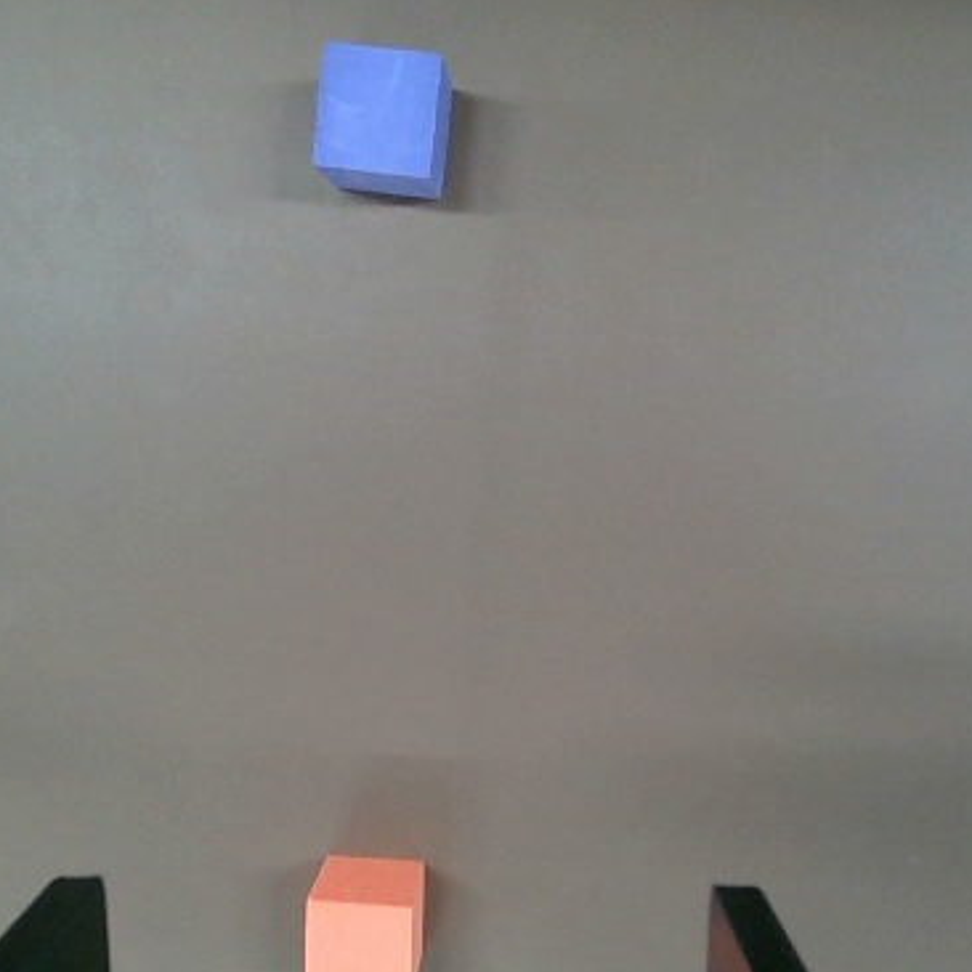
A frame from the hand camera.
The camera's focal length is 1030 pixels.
1. As seen from the camera, a string stretched from the orange block located at column 367, row 898 to the gripper would run in which direction, right or left? Return JSON.
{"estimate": "right"}
2. From the camera's view, which way, right or left, would the orange block located at column 367, row 898 need to slide to meet the gripper? Return JSON.
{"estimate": "right"}
